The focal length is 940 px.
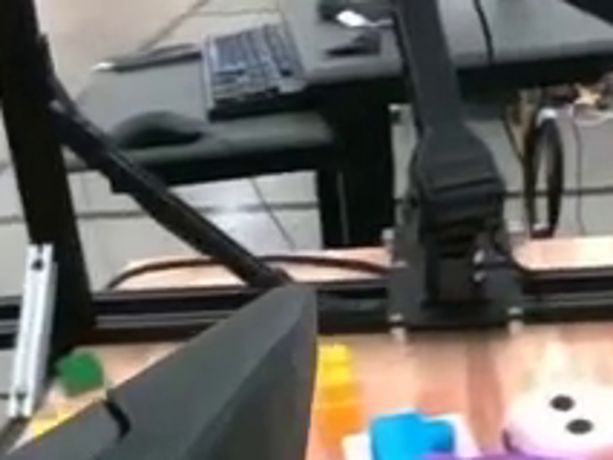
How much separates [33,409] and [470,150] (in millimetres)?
430

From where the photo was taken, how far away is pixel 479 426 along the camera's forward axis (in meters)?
0.736

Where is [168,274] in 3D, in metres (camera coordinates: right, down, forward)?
(-0.140, 0.045, 1.014)

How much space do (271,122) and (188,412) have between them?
1.206 metres

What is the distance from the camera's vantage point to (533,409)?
0.619 metres

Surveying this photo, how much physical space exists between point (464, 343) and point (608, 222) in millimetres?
2326

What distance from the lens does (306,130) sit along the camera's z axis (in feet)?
4.085

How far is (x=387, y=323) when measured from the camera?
0.876 m

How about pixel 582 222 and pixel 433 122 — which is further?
pixel 582 222

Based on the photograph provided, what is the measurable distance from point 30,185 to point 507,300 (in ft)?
1.441

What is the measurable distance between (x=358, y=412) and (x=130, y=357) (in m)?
0.245

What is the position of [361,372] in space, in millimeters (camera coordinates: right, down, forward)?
(50, 122, 823)

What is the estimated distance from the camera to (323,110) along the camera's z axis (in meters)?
1.247

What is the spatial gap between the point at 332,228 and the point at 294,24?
36.2 centimetres

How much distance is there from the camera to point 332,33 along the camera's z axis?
1.395m

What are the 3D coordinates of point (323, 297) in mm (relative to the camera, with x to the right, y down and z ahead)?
(20, 63, 903)

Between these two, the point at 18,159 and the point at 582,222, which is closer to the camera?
the point at 18,159

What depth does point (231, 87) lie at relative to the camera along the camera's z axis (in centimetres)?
136.9

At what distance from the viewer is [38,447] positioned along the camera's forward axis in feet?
0.233

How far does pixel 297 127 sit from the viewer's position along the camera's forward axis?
4.112 feet
